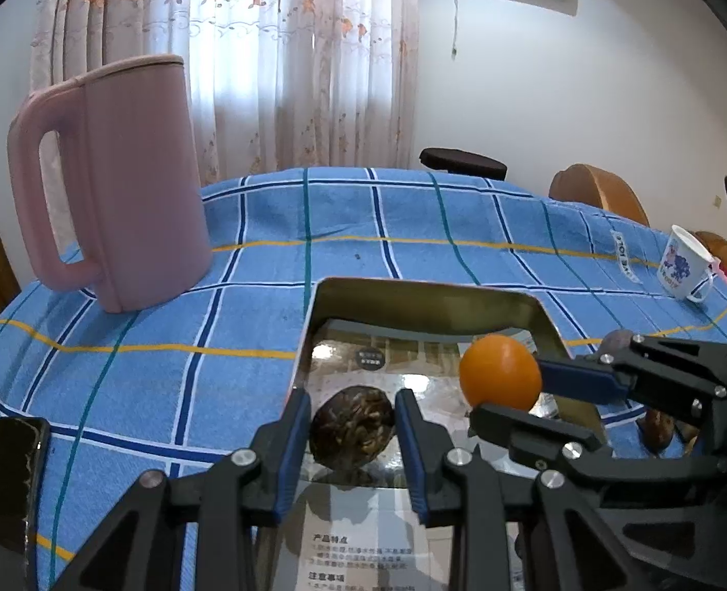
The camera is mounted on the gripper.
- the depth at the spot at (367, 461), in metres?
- Around 0.109 m.
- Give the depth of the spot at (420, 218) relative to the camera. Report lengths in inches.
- Around 13.8 in.
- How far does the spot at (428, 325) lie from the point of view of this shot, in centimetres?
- Around 21.6 cm.
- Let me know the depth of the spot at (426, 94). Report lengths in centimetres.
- Around 211.6 cm.
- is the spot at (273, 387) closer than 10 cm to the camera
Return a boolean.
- False
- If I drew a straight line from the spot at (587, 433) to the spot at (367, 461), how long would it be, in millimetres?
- Around 83 mm.
